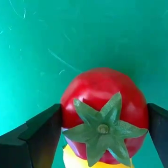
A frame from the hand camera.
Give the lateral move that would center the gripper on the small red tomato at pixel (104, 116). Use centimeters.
left 0.3
